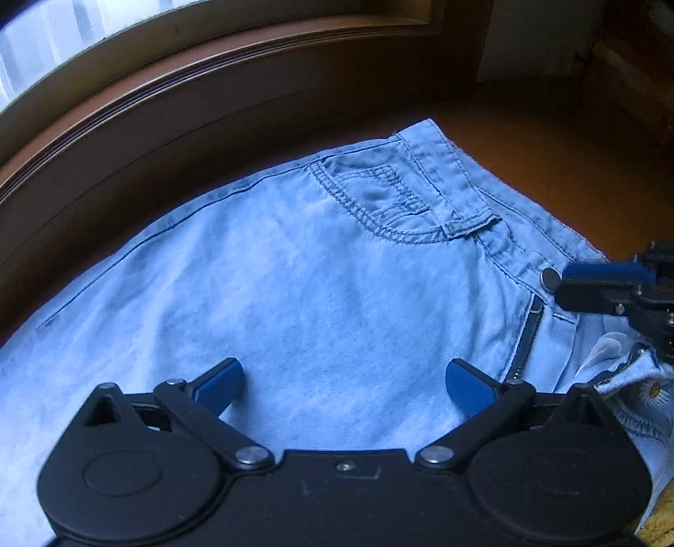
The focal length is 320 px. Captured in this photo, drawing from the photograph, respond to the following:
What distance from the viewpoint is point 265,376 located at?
161 millimetres

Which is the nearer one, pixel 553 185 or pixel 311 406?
pixel 311 406

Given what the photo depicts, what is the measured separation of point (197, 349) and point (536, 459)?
174 mm

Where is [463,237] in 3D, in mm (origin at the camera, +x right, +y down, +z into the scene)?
(84, -34, 213)

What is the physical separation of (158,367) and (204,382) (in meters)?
0.077

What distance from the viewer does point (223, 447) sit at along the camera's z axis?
0.062m

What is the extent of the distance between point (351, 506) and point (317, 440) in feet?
0.354

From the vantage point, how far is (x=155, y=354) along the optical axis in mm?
161

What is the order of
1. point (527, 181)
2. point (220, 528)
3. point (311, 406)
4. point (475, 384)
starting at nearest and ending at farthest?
point (220, 528) < point (475, 384) < point (311, 406) < point (527, 181)

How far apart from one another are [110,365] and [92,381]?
0.065 feet

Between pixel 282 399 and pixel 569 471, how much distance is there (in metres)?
0.139

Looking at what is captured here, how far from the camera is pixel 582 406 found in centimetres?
7.5

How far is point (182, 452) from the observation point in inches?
2.19

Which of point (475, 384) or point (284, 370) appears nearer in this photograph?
point (475, 384)

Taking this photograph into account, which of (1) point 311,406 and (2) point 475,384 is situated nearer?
(2) point 475,384

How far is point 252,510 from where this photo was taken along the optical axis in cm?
4.3

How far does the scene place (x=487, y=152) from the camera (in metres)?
0.293

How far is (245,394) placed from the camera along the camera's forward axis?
155 millimetres

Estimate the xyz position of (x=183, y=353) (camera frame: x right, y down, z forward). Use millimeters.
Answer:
(-96, 40, 166)

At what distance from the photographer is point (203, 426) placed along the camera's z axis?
0.069 m

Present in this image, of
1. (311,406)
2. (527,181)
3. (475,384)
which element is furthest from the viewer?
(527,181)

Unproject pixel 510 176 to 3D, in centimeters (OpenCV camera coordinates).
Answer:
(16.5, -11.0, 27.3)

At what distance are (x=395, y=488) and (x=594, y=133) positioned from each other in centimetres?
61.8
